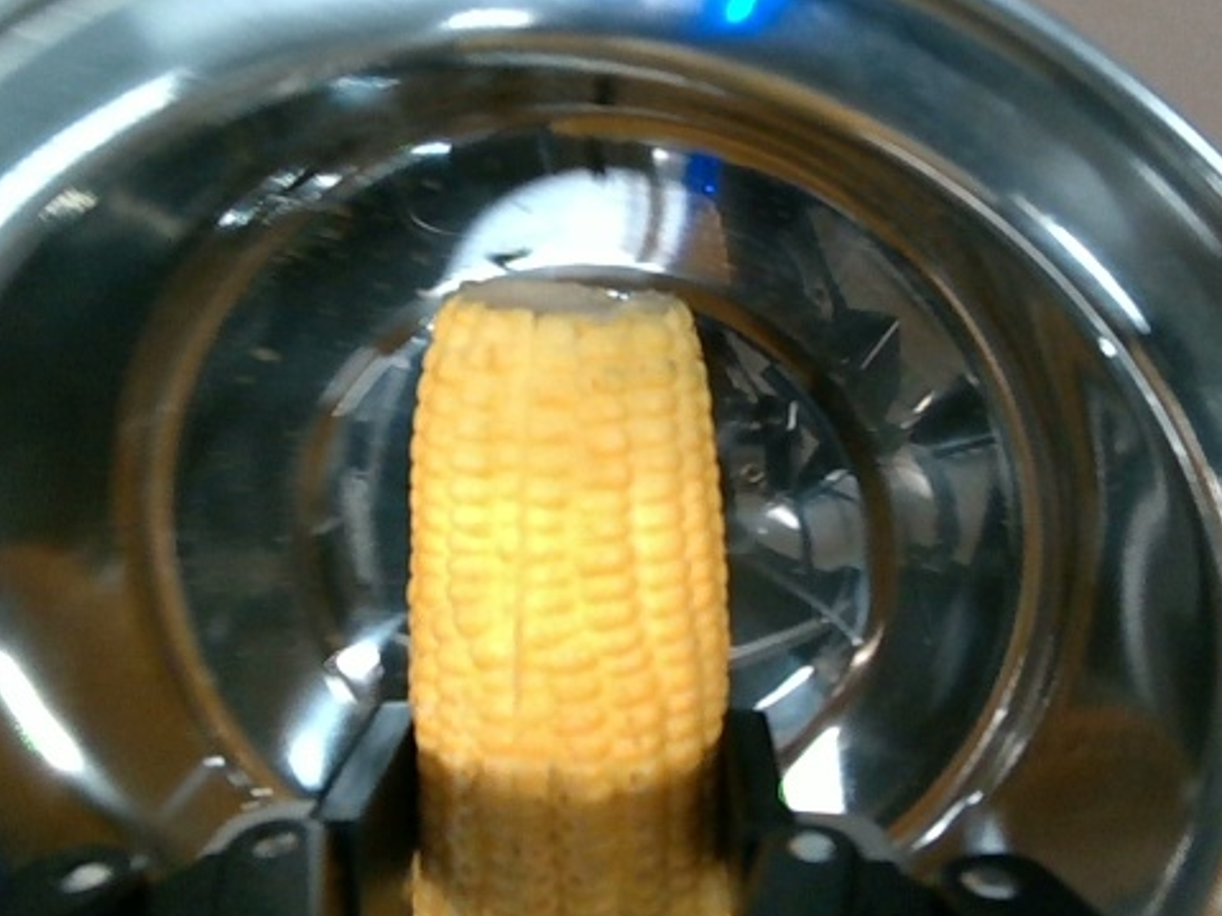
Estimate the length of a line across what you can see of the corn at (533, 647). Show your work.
Real span ≈ 4.6 cm
Edges: (410, 649), (731, 644)
Span in pixels = √((731 - 410)² + (649 - 644)²) = 321 px
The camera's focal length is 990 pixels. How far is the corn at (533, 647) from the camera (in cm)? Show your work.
Distance from the camera = focal length · real span / span in pixels = 990 · 4.6 / 321 = 14.2 cm
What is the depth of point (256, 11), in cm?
13.5
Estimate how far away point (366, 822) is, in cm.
12.7
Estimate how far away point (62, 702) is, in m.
0.18
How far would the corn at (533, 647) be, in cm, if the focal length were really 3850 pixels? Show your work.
Distance from the camera = focal length · real span / span in pixels = 3850 · 4.6 / 321 = 55.2 cm
